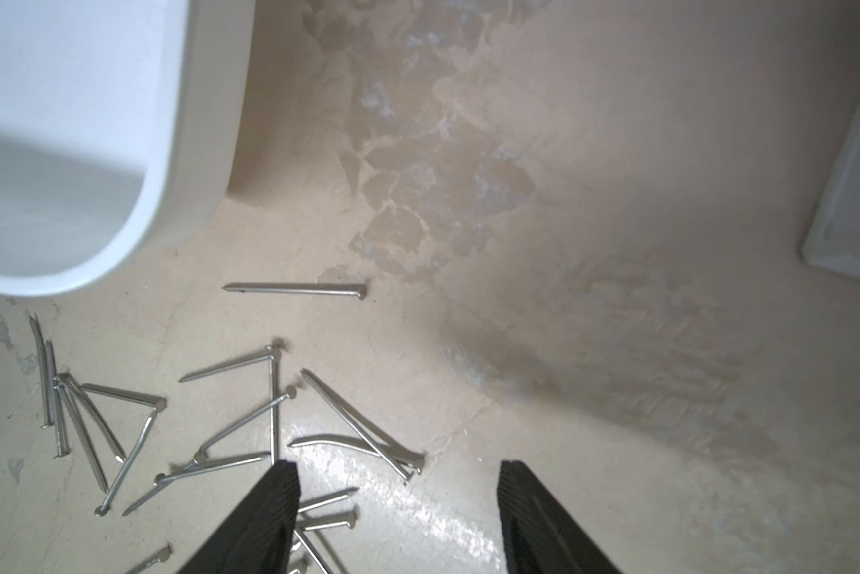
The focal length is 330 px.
Question: If the end effector wanted to touch the nail at (103, 509), how should it shift along each of its own axes?
Answer: left: 18.7 cm, down: 11.9 cm and forward: 6.6 cm

